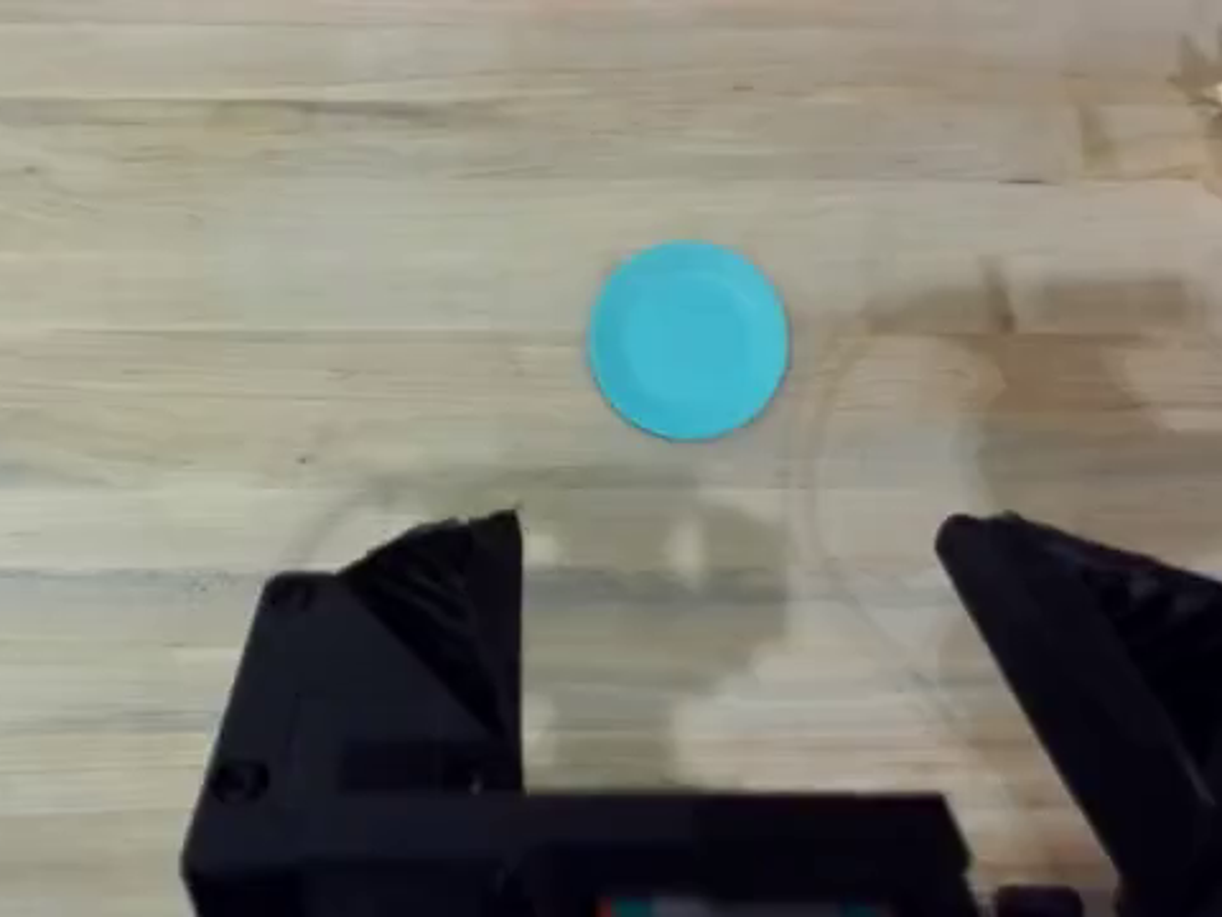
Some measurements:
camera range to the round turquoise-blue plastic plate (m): 0.539
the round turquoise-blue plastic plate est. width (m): 0.115
